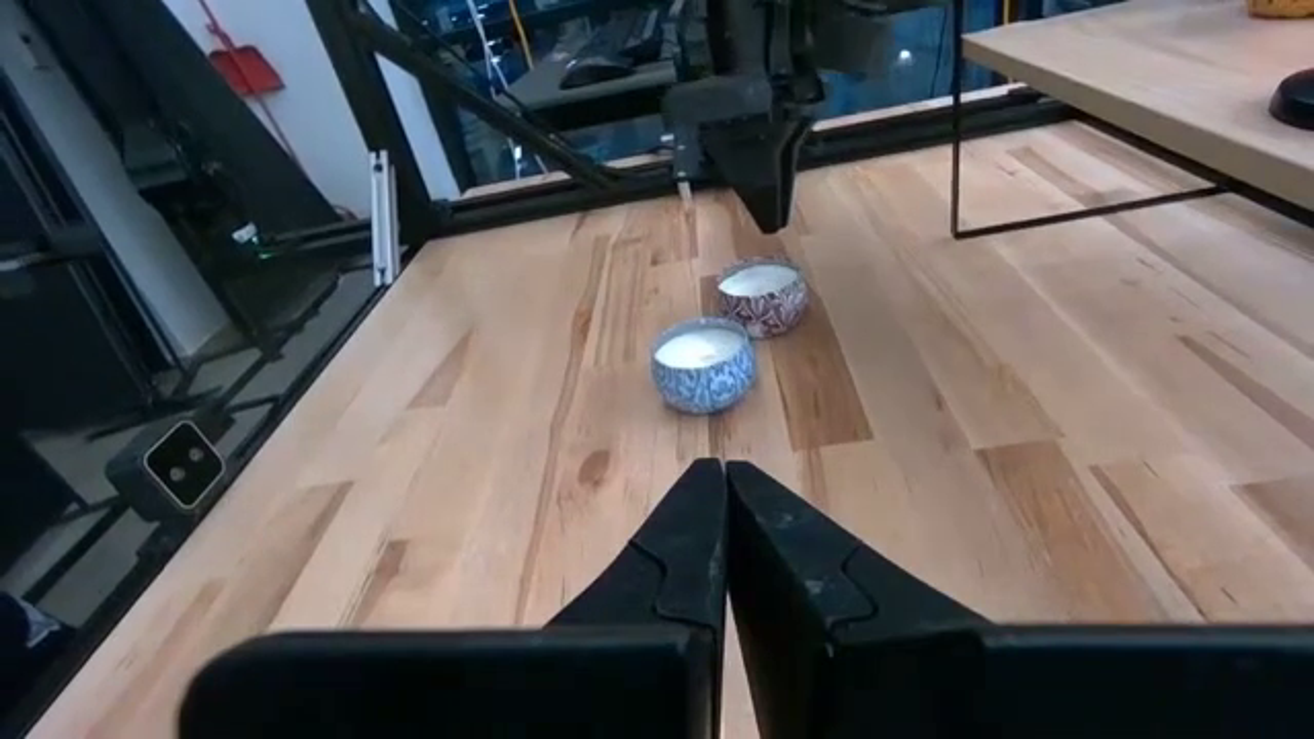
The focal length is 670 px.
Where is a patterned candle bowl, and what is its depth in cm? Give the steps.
Location: (705, 360)
Endpoints: (651, 366), (754, 366)
Size in the image = 754 - 651 = 103 px
Real size ≈ 6.1 cm
Distance = focal length * real size / size in the image = 670 * 6.1 / 103 = 39.7 cm
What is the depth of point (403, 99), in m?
0.712
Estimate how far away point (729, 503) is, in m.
0.089
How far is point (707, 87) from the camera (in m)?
0.353
